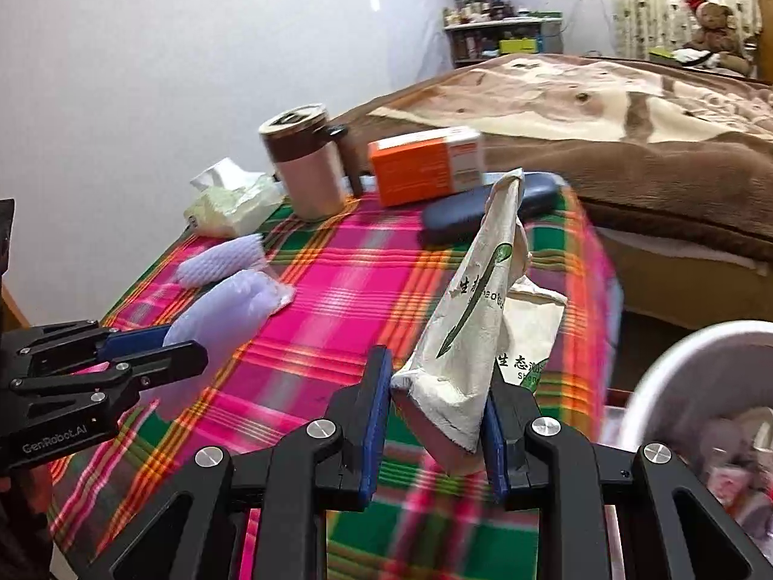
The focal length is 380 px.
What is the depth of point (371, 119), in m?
0.874
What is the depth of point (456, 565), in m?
0.140
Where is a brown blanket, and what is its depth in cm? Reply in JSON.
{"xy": [608, 122], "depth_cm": 76.1}
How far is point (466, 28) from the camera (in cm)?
210.8
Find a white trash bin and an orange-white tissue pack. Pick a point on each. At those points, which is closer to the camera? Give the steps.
White trash bin: at (732, 368), depth: about 21.1 cm
Orange-white tissue pack: at (433, 163), depth: about 40.7 cm
Depths: 21.1 < 40.7
Closer: white trash bin
